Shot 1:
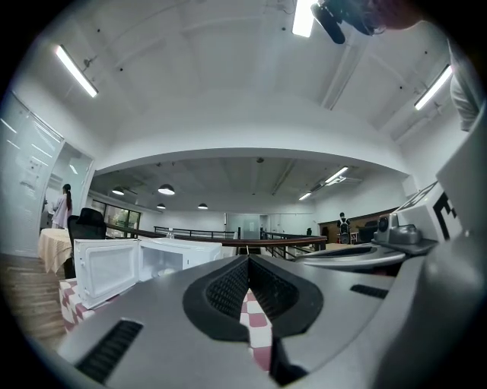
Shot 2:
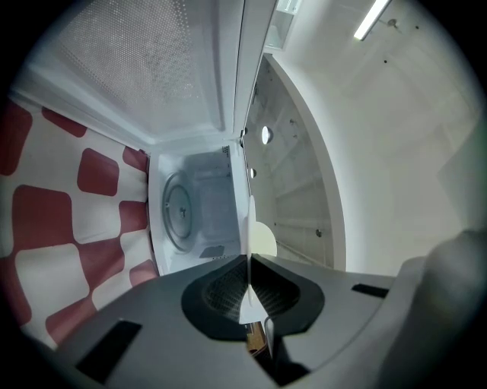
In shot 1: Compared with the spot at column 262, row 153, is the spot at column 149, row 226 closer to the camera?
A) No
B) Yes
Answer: A) No
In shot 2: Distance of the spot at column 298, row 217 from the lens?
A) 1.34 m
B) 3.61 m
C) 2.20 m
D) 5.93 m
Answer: B) 3.61 m
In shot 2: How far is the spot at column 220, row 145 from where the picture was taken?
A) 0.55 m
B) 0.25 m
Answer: B) 0.25 m
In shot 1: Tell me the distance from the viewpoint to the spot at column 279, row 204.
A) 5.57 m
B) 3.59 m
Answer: A) 5.57 m
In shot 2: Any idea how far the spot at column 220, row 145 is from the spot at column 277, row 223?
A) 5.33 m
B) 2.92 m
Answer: A) 5.33 m
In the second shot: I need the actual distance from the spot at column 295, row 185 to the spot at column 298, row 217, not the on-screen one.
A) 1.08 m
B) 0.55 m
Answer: A) 1.08 m
